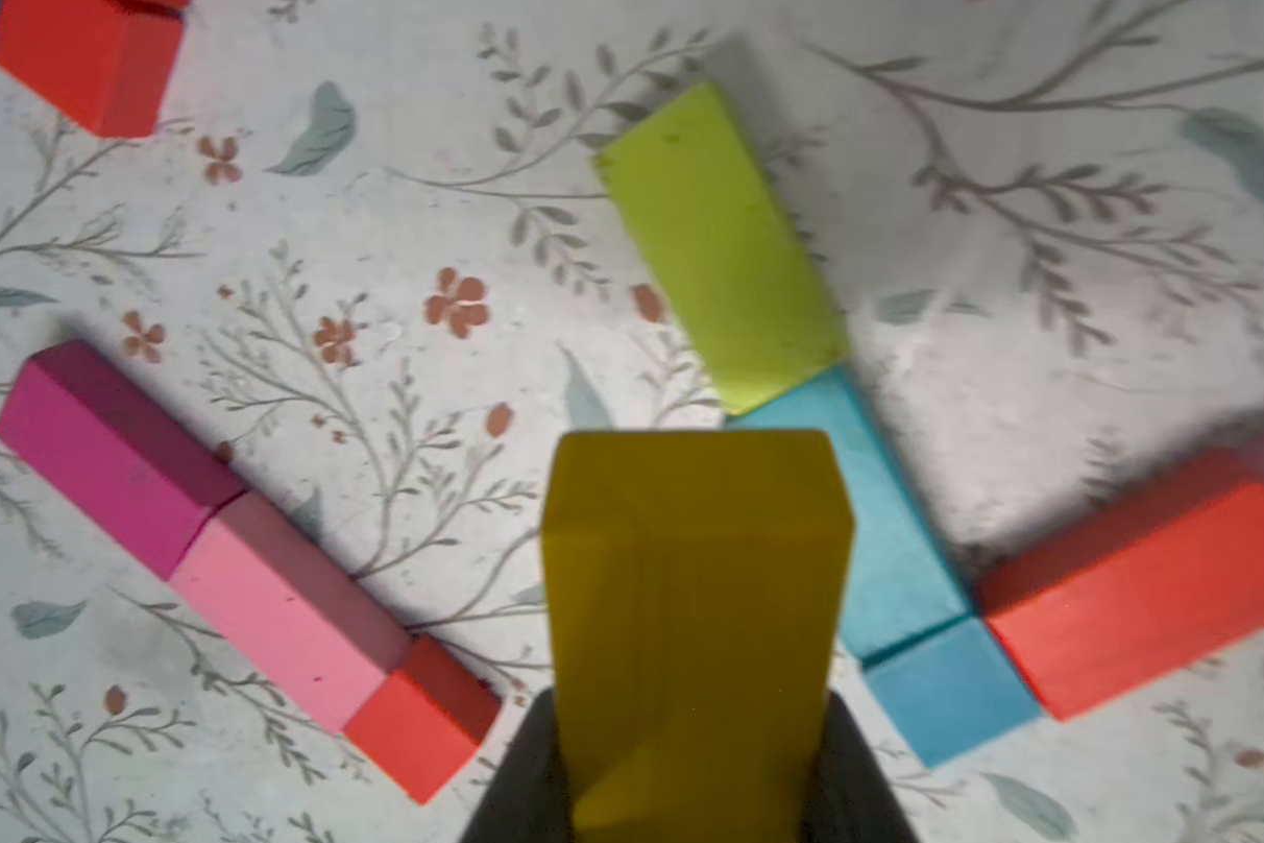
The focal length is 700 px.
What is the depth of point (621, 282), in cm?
16.3
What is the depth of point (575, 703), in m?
0.08
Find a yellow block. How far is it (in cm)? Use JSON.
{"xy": [690, 791], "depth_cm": 8.3}
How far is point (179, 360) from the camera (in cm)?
18.9
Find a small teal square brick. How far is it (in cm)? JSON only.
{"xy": [948, 687], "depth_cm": 15.7}
